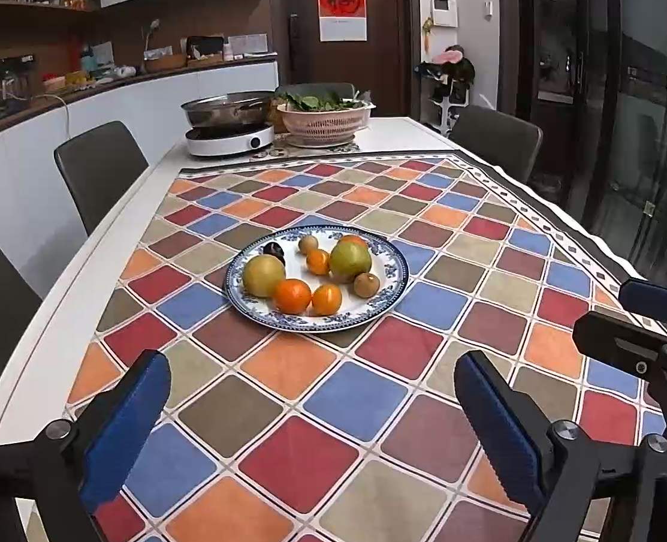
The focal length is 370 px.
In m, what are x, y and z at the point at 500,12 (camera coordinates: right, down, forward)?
(0.964, -1.418, 1.534)

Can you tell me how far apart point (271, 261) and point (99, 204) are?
0.696 meters

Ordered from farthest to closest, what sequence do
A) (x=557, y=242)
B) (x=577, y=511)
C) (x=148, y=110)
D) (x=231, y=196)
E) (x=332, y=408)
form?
(x=148, y=110) → (x=231, y=196) → (x=557, y=242) → (x=332, y=408) → (x=577, y=511)

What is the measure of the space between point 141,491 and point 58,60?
230.7 centimetres

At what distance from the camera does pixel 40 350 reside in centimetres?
32.4

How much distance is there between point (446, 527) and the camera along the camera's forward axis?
199 millimetres

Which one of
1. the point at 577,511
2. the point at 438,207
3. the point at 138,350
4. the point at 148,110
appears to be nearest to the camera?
the point at 577,511

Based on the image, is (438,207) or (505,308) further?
(438,207)

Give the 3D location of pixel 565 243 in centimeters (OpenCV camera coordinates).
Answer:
(37.3, -3.9, 50.7)

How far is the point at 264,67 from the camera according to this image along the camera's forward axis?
1.802 m

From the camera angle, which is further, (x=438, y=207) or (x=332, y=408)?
(x=438, y=207)

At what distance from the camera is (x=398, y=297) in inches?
15.35

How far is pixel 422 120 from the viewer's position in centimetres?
234.9

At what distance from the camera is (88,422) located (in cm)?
6.4

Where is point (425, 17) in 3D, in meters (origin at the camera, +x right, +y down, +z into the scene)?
(0.641, -1.670, 1.981)

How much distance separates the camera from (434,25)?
2.015 meters

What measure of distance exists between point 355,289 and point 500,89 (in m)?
1.956

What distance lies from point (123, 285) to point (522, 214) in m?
0.649

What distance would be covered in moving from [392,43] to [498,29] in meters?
0.842

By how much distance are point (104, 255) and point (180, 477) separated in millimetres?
409

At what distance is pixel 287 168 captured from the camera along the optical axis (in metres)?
0.797

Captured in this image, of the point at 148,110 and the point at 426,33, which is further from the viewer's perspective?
the point at 426,33

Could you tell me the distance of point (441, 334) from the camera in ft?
1.185
